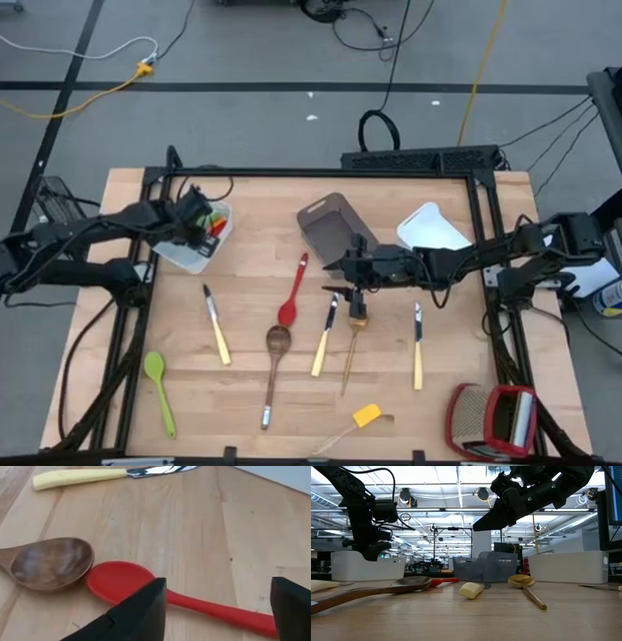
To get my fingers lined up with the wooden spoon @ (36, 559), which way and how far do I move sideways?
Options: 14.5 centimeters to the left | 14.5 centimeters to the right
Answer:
14.5 centimeters to the left
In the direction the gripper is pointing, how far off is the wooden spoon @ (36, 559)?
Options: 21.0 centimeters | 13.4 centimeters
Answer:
13.4 centimeters
